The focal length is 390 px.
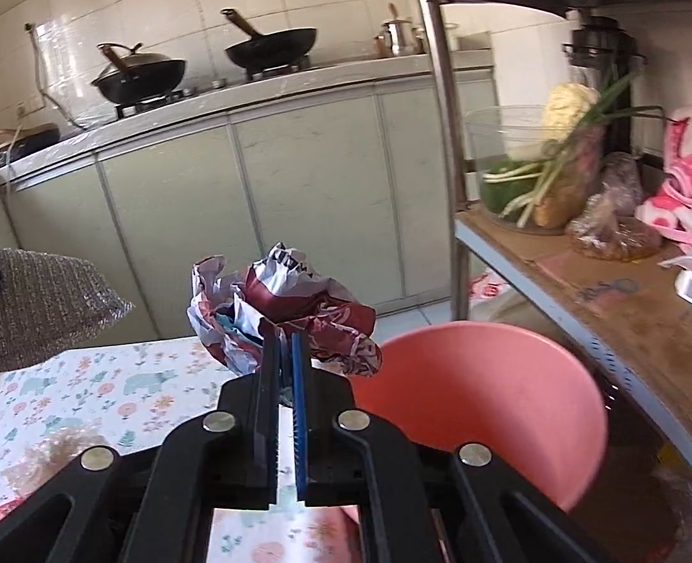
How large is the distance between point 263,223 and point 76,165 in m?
0.581

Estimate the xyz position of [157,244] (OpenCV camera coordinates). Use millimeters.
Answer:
(-540, -100, 1040)

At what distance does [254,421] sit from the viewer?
0.087 meters

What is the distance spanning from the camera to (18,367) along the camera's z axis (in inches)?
5.54

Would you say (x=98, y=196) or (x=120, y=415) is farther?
(x=98, y=196)

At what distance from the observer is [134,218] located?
0.992 meters

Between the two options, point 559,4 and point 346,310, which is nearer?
point 346,310

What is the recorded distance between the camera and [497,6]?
839 mm

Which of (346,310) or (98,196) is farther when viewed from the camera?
(98,196)

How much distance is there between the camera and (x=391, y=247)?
118.5 cm

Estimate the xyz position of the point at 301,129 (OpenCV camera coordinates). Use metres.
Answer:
(-0.111, -0.400, 0.982)

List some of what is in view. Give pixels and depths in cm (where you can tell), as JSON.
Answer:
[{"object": "table", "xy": [154, 383], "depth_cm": 40.6}, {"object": "silver mesh cloth", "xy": [38, 307]}, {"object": "metal shelf", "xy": [663, 320]}, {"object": "cabinets", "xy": [281, 203], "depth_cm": 106.2}, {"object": "pink bin", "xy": [504, 396], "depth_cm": 37.2}, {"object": "crumpled wrapper", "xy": [281, 307], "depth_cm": 14.8}]

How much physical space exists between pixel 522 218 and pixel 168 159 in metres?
0.878

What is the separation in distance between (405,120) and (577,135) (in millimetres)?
666

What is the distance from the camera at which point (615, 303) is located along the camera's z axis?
336 mm

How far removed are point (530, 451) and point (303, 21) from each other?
1584mm

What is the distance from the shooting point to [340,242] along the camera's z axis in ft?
3.763

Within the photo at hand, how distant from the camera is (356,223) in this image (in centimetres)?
112.8
